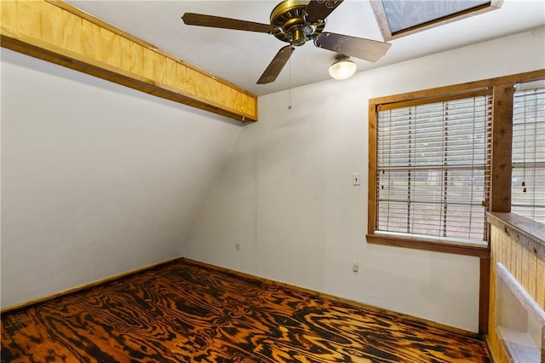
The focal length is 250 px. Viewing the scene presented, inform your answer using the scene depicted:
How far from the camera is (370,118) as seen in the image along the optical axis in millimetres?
2537

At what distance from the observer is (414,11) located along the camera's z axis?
163cm

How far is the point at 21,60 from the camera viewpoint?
1.52 m

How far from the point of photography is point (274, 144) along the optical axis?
10.4 feet

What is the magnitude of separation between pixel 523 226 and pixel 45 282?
4216 mm

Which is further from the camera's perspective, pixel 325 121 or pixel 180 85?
pixel 325 121

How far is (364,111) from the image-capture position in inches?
101

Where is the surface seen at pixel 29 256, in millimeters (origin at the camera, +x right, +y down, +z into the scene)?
(-2464, 755, 2514)

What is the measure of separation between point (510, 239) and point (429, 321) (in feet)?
4.00

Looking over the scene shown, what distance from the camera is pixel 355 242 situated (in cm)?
267

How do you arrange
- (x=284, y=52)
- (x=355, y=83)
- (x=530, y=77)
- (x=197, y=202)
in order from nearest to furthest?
1. (x=284, y=52)
2. (x=530, y=77)
3. (x=355, y=83)
4. (x=197, y=202)

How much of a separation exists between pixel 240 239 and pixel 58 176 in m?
2.15

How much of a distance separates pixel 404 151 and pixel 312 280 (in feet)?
5.79

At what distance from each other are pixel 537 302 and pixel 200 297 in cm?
286

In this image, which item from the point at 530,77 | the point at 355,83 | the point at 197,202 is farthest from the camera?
the point at 197,202

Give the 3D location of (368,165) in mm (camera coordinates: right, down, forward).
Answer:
(990, -163, 2564)

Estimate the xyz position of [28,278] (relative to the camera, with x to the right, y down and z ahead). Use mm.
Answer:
(-2580, 1022, 2623)

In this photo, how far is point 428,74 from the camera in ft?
7.42

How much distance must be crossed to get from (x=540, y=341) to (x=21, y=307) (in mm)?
4229

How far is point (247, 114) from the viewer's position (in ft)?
10.1

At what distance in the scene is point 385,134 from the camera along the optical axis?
252 cm

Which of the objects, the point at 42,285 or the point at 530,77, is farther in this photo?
the point at 42,285

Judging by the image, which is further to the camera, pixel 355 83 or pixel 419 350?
pixel 355 83
